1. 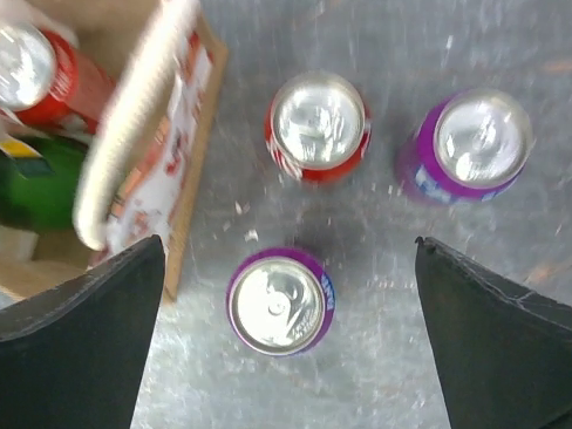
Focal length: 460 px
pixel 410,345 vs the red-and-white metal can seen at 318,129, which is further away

Pixel 410,345

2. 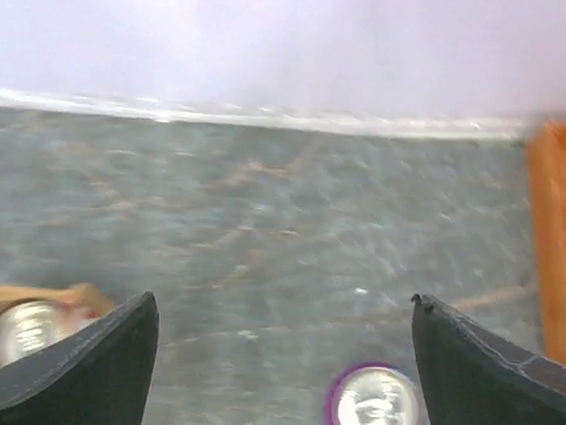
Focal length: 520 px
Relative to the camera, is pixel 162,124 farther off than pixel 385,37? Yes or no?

Yes

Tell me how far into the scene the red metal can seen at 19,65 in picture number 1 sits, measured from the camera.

Approximately 10.8 in

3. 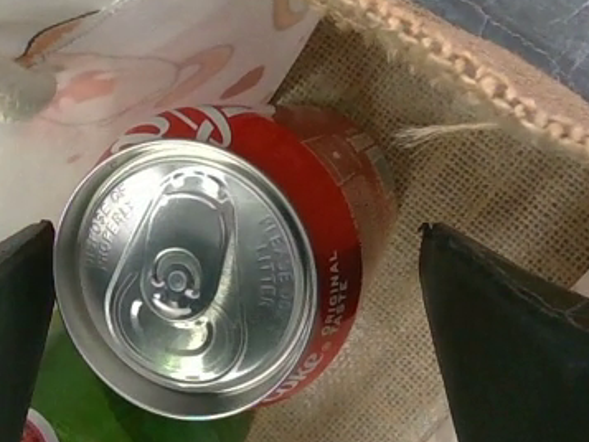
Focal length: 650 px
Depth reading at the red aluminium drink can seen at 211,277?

Approximately 4.6 in

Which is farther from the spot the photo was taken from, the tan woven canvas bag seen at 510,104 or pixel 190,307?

Pixel 190,307

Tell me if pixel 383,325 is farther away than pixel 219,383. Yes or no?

Yes

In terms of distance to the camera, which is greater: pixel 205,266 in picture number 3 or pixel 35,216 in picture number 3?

Pixel 35,216 in picture number 3

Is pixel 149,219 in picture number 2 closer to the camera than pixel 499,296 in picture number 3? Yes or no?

No

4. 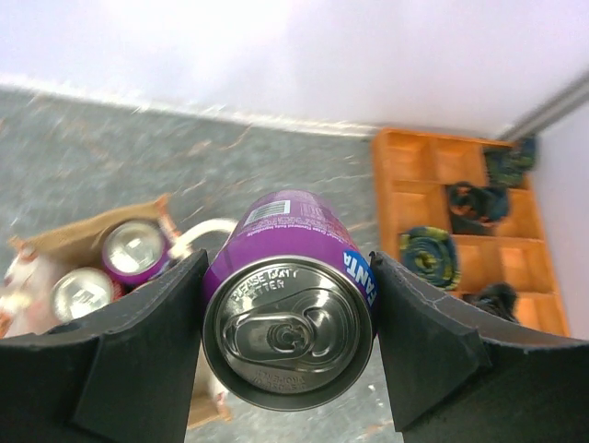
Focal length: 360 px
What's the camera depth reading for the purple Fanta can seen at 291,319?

Approximately 4.5 in

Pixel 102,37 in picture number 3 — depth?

Approximately 4.3 in

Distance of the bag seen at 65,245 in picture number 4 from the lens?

Approximately 12.9 in

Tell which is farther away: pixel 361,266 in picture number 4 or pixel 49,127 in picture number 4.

Pixel 49,127 in picture number 4

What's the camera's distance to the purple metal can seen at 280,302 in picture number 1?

Approximately 10.1 in

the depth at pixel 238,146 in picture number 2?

Approximately 20.4 in

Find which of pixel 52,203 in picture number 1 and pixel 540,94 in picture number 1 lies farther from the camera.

Pixel 540,94 in picture number 1

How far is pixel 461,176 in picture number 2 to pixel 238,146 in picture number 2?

Approximately 8.6 in

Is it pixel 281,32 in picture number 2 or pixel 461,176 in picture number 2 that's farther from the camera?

Pixel 461,176 in picture number 2

